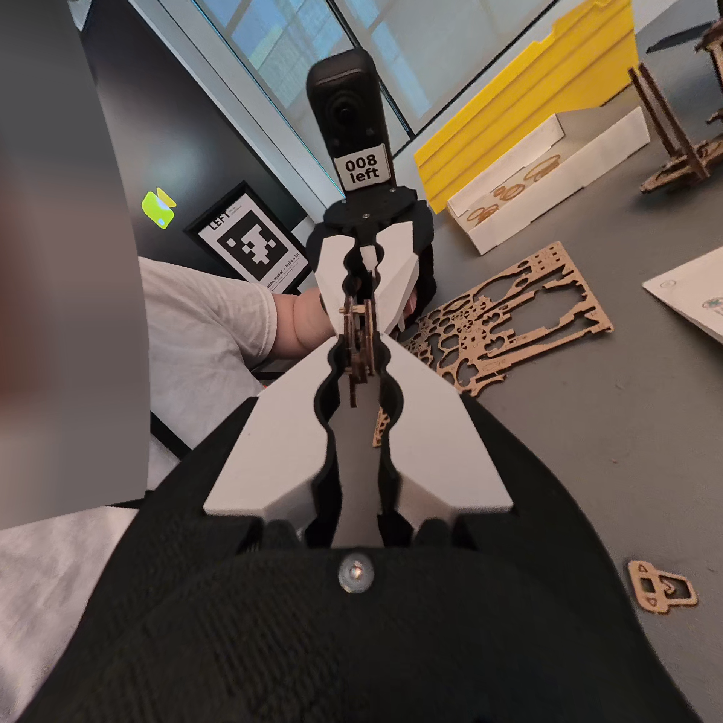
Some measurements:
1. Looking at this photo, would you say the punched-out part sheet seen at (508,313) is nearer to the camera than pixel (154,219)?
yes
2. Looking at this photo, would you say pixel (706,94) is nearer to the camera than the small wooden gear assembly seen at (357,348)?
no
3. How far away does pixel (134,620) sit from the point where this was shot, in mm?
Roughly 48 millimetres from the viewpoint.
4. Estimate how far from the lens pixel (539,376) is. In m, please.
It's about 0.20 metres away.
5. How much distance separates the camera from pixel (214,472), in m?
That's 0.07 metres.
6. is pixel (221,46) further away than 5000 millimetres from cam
no
